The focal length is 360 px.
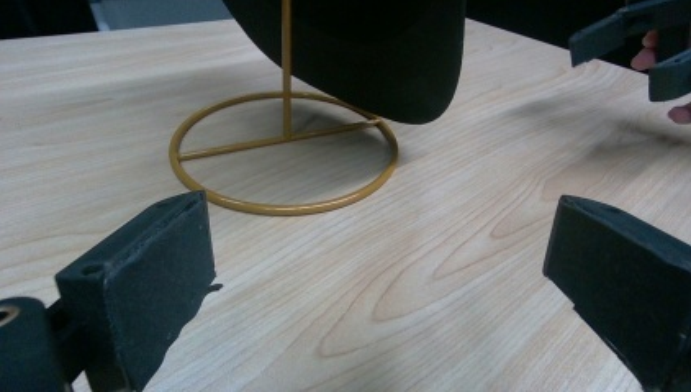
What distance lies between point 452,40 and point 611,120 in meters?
0.262

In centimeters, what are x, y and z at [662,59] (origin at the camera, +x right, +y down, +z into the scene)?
(23.8, -10.2, 26.5)

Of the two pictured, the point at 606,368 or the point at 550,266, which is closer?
the point at 550,266

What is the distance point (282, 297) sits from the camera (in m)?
0.160

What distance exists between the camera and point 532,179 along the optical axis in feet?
0.810

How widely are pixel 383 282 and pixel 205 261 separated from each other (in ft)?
0.326

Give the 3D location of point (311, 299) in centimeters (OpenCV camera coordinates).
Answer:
(-1.5, 4.6, 16.0)

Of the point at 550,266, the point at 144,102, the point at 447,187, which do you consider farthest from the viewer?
the point at 144,102

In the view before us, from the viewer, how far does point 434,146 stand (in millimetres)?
273

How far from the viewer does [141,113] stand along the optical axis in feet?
0.915

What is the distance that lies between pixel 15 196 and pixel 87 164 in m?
0.039

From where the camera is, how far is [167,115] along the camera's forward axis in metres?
0.280

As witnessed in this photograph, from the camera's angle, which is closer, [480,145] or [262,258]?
[262,258]

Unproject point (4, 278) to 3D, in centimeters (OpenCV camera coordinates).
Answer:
(-15.2, 3.7, 15.8)

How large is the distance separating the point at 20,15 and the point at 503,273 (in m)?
1.687

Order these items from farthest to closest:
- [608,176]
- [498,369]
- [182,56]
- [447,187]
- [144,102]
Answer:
[182,56]
[144,102]
[608,176]
[447,187]
[498,369]

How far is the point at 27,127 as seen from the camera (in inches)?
9.98

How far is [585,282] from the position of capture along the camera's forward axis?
7.6 centimetres

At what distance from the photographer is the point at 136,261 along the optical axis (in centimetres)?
6.5

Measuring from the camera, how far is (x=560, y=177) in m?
0.252

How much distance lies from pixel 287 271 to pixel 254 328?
3.2 cm

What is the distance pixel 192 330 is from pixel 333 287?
0.204 ft

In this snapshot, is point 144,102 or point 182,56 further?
point 182,56
